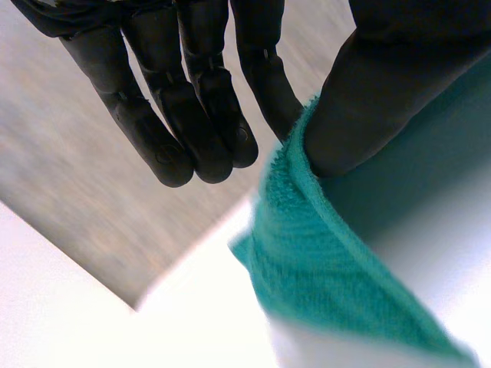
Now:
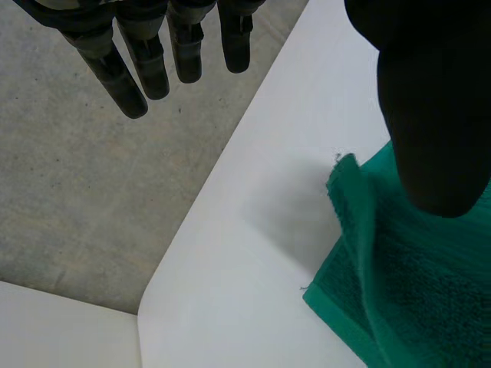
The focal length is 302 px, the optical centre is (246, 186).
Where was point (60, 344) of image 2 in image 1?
[69, 307]
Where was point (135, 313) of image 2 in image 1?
[135, 309]
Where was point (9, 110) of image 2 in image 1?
[105, 109]
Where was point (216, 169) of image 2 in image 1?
[247, 202]
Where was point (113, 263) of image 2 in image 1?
[134, 256]
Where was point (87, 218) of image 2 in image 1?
[127, 210]
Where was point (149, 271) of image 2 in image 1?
[161, 274]
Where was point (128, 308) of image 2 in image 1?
[131, 302]
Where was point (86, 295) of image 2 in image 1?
[102, 276]
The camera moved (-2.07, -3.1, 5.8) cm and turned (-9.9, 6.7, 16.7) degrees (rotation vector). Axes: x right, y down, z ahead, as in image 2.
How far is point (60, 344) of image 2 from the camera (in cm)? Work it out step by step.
Same point in image 1: (69, 307)
Lens distortion: small
Without the rotation = (69, 307) rotated by (9.9, -6.7, -16.7) degrees = (69, 306)
Parallax in y = 306 - 344 = -38 px
Pixels from centre = 306 - 186 = 120 px
Depth = (focal length * move down - pixels from centre * move ahead) / parallax = (302 * (-3.1) - 120 * 5.8) / (-38) = (-936.2 - 696) / (-38) = -1632.2 / (-38) = 43.0 cm
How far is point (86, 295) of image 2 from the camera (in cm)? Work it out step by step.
Same point in image 1: (102, 276)
Lens distortion: small
Without the rotation = (102, 276) rotated by (9.9, -6.7, -16.7) degrees = (90, 268)
Parallax in y = 268 - 295 = -27 px
Pixels from centre = 268 - 186 = 82 px
Depth = (focal length * move down - pixels from centre * move ahead) / parallax = (302 * (-3.1) - 82 * 5.8) / (-27) = (-936.2 - 475.6) / (-27) = -1411.8 / (-27) = 52.3 cm
